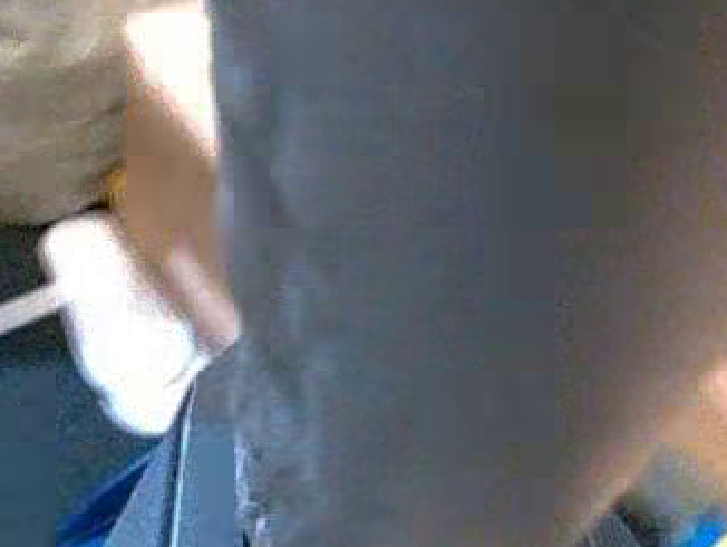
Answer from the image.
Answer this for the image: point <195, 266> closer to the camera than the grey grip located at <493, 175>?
No.
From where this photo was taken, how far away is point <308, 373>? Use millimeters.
Approximately 67 mm.
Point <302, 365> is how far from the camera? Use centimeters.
Approximately 6.7 cm.
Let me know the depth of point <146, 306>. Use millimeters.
Approximately 1009 mm.
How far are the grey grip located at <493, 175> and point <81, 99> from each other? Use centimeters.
Approximately 93.4 cm.
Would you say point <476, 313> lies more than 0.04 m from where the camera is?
Yes.
